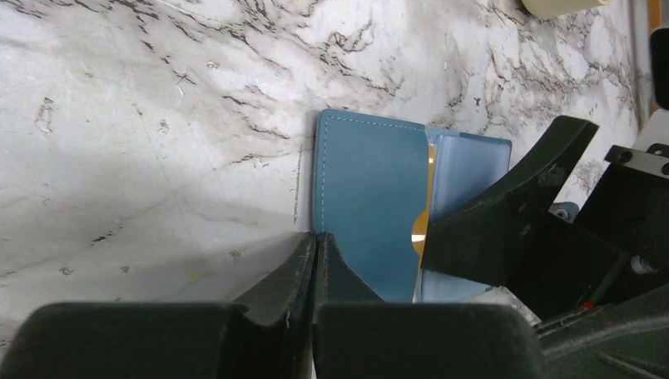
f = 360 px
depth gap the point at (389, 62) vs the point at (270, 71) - 3.8 centimetres
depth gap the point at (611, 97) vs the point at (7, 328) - 29.6 centimetres
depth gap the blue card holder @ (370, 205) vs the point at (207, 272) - 3.3 centimetres
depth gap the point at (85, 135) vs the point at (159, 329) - 7.0 centimetres
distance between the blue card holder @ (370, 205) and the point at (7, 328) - 12.5 centimetres
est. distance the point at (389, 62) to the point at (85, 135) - 12.9 centimetres
